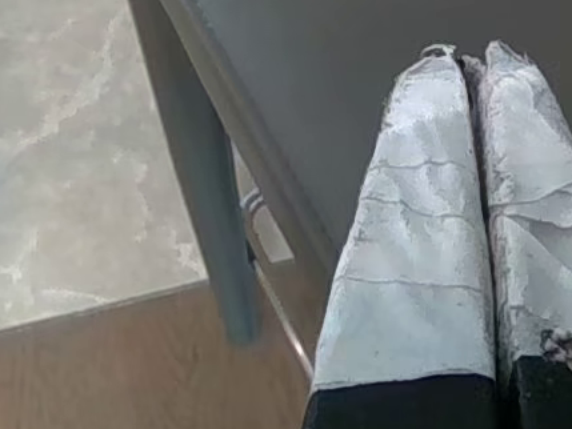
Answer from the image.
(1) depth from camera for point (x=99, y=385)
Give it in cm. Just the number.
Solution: 84.2
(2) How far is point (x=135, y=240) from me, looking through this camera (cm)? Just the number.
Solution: 92.3
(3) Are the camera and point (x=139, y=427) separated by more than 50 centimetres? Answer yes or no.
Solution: yes
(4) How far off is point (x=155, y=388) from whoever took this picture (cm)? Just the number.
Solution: 83.5
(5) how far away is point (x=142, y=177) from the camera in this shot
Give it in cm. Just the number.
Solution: 96.4
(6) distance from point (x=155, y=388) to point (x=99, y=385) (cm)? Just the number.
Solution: 5.2
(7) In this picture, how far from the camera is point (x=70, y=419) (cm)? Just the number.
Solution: 82.8
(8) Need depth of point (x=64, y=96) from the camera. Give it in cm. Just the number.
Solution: 103.9
